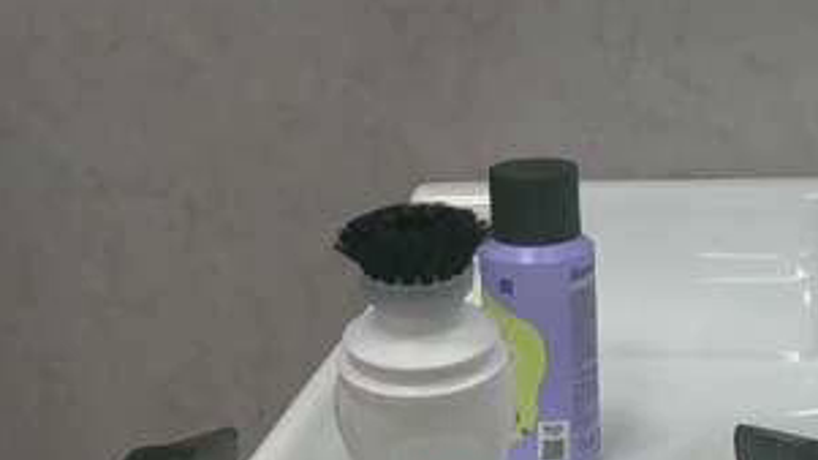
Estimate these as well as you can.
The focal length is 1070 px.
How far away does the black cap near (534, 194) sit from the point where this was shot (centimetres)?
39.0cm
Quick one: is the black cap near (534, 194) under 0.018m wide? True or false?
false
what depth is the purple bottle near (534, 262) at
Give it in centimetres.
39.2cm
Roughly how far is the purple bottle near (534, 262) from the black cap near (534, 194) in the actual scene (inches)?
1.0in
